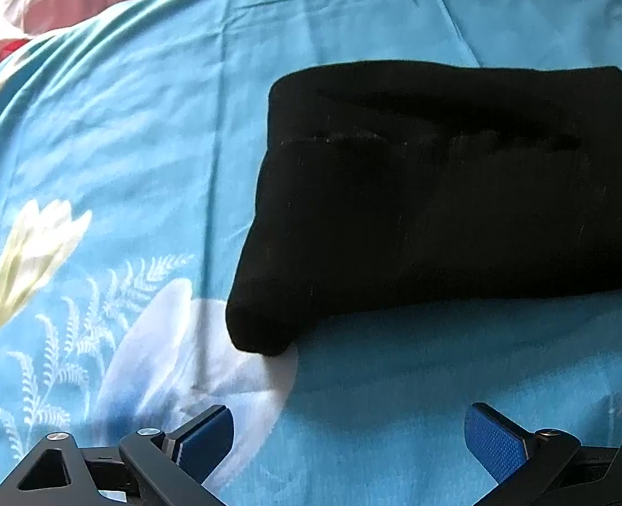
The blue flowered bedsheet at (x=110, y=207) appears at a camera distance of 0.314m.
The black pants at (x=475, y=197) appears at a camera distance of 0.196m.
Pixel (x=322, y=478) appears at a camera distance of 0.185m.
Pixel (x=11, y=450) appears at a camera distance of 0.223m.
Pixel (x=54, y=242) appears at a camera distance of 0.312m.
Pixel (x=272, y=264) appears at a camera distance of 0.192m.
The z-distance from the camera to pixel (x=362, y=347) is 0.213m.
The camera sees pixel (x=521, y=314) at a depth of 0.199m.
